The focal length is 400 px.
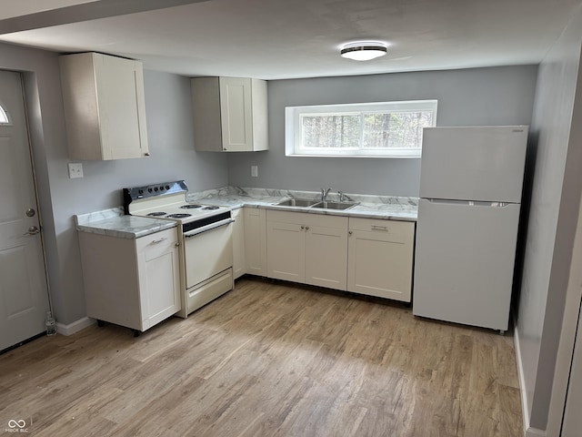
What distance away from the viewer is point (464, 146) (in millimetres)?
2961

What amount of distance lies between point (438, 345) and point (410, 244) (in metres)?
0.85

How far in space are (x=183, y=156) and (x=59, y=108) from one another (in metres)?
1.32

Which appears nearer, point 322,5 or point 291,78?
point 322,5

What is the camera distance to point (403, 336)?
312 centimetres

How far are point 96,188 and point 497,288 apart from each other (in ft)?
10.7

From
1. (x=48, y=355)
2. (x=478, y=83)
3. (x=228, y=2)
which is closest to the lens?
(x=228, y=2)

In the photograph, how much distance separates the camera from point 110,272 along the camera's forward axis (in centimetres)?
306

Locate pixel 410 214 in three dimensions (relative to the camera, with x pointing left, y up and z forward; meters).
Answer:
(-1.04, 0.04, 3.46)

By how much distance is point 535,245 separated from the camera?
2527 millimetres

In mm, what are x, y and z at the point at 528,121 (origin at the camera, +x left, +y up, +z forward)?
(-2018, 822, 3389)

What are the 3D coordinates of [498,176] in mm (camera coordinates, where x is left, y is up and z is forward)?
(-1512, 308, 2906)

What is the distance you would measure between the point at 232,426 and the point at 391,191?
8.65ft

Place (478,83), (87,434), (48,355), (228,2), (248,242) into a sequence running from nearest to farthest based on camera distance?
(228,2) < (87,434) < (48,355) < (478,83) < (248,242)

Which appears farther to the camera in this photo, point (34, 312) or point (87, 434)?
point (34, 312)

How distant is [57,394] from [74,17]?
2.13 m

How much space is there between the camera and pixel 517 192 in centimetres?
288

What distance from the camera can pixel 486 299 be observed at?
3.09 meters

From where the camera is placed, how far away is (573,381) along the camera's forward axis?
5.89 feet

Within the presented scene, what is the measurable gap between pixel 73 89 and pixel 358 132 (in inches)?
103

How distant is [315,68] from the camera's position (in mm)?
3514

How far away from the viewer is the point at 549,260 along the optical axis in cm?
196
